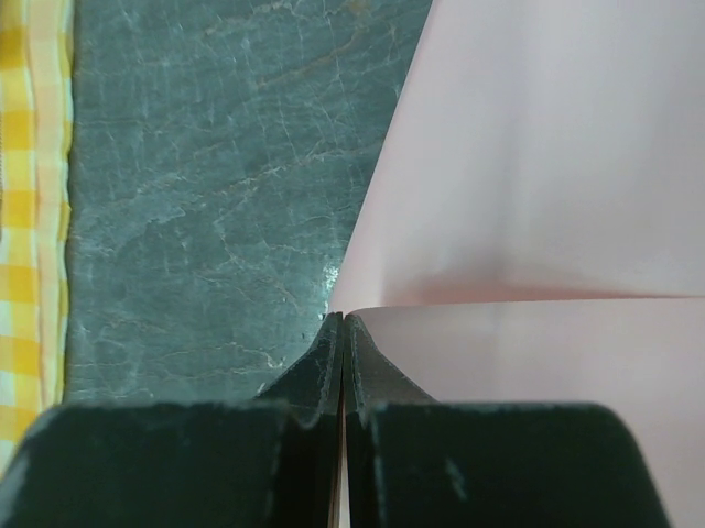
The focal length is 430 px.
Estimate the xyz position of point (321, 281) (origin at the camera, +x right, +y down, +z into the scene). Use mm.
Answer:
(-16, 9, 237)

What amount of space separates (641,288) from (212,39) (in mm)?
253

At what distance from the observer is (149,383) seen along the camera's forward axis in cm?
27.8

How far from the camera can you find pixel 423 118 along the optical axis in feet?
0.632

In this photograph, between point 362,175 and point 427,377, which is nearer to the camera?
point 427,377

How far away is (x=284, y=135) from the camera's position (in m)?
0.236

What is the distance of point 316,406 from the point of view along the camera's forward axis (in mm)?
76

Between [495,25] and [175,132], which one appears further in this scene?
[175,132]

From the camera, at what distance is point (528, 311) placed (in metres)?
0.188

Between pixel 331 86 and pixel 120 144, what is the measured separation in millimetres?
142

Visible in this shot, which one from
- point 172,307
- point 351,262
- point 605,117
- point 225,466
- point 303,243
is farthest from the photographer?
point 172,307

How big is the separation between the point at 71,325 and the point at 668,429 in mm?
345

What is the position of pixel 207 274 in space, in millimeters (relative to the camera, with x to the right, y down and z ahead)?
(-86, 6, 258)

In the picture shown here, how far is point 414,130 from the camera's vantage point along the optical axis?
0.635ft

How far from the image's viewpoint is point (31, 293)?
29.5 cm

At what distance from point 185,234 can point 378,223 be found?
0.128 metres

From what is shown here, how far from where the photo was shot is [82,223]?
0.930 feet

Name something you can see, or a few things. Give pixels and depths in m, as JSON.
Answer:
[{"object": "paper", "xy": [551, 144], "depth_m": 0.179}]
